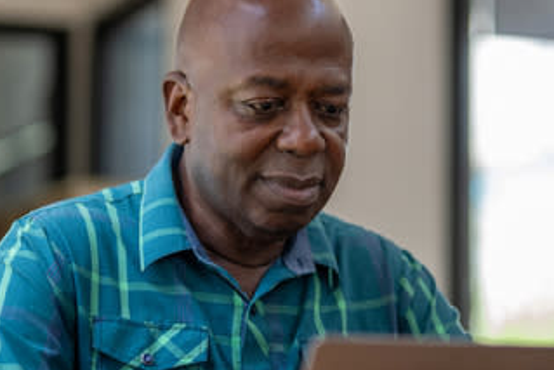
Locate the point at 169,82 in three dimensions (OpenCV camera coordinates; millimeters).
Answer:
(-141, -134, 2013)

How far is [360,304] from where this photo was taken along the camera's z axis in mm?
2064

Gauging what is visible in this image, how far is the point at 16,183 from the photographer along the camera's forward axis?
22.4ft

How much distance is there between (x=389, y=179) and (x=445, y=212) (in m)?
0.26

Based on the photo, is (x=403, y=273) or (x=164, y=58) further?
(x=164, y=58)

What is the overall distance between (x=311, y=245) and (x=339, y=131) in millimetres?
190

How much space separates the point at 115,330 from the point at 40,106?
16.8ft

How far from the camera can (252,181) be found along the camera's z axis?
1909mm

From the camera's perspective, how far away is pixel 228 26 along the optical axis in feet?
6.25

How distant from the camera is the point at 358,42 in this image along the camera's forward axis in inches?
221

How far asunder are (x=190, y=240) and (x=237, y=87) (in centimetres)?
20

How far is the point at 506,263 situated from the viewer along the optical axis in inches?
212

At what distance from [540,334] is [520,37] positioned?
1050mm

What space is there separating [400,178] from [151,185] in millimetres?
3647

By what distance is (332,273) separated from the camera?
204cm

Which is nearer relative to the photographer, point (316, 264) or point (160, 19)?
point (316, 264)

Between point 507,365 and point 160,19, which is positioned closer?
point 507,365

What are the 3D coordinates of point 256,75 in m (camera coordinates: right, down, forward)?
(-0.03, -0.13, 1.88)

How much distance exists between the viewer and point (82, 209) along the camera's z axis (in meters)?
1.94

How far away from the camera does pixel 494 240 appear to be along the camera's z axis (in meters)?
5.47

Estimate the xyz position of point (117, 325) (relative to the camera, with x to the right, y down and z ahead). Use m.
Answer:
(-0.19, 0.17, 1.86)

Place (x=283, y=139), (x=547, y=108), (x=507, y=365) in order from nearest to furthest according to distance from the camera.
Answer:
(x=507, y=365) < (x=283, y=139) < (x=547, y=108)

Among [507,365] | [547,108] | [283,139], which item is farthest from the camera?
[547,108]
